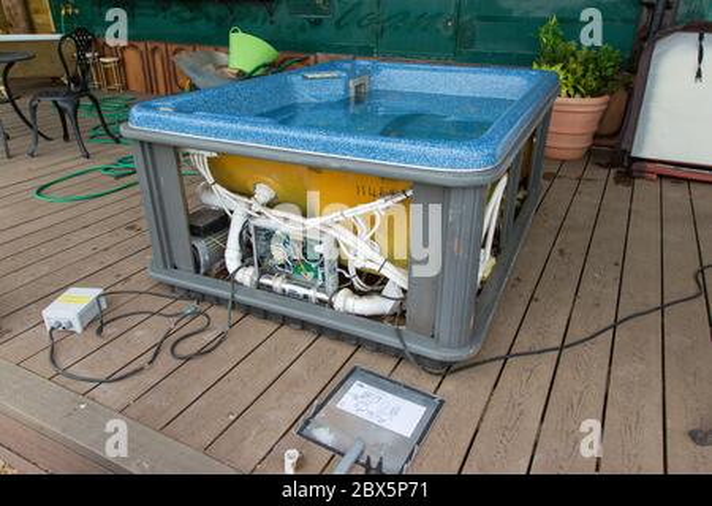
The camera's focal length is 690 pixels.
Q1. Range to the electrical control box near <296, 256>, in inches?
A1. 111.9 inches.

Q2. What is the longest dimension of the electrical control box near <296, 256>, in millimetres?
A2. 392 millimetres.

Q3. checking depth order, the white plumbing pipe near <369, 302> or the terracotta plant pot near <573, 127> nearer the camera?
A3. The white plumbing pipe.

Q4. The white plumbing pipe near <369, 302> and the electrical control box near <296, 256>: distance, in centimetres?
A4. 38.4 centimetres.

